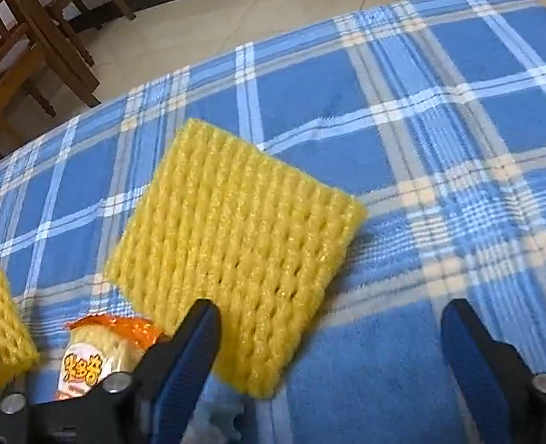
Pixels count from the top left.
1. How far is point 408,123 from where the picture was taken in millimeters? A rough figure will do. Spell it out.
one hundred sixty-three millimetres
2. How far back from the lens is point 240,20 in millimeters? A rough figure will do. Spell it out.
one thousand four hundred twenty-four millimetres
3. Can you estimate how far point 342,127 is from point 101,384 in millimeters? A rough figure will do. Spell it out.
one hundred forty-five millimetres
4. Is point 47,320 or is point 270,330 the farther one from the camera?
point 47,320
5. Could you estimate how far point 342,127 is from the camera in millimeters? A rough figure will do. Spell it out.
one hundred seventy-six millimetres
